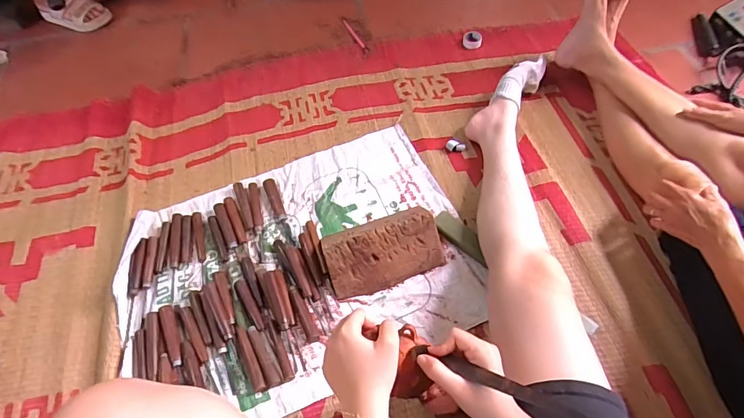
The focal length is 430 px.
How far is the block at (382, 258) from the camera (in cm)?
77.7
